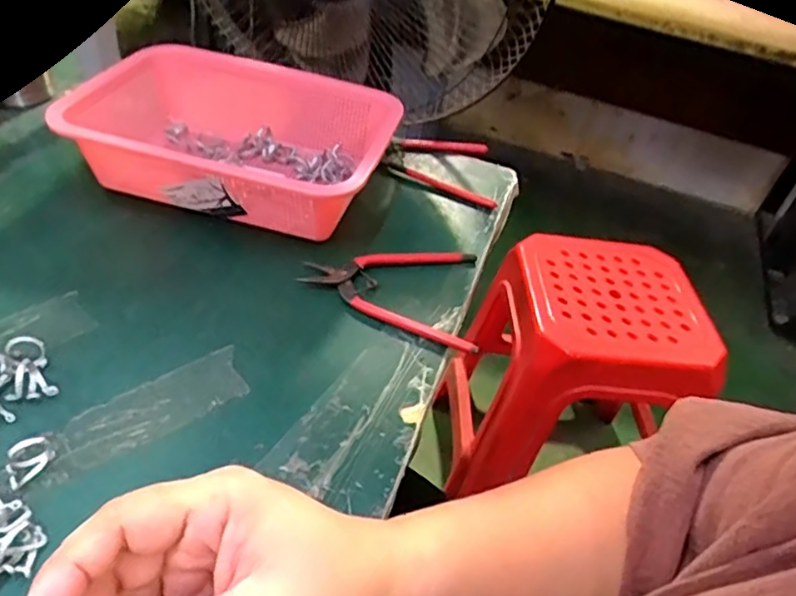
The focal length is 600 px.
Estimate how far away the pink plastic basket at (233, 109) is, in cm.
54.3
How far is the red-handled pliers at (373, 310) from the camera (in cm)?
47.8
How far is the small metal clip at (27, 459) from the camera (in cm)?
33.5
